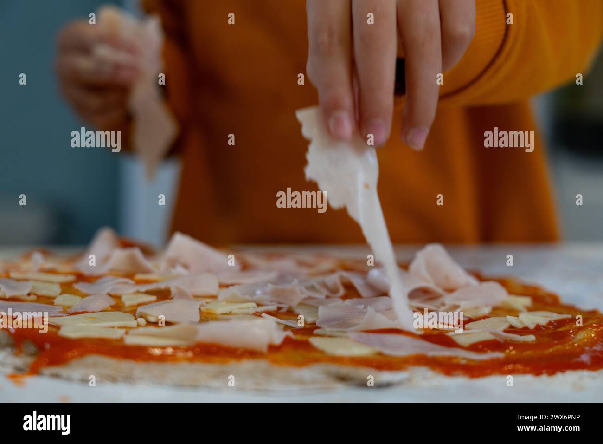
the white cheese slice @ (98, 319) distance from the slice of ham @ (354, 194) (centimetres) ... 15
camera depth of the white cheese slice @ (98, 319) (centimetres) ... 45
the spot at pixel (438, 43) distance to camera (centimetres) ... 46
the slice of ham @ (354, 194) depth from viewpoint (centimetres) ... 47
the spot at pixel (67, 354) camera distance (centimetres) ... 43
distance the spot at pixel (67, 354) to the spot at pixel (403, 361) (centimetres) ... 17
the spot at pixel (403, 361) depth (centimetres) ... 43
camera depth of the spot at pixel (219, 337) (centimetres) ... 43
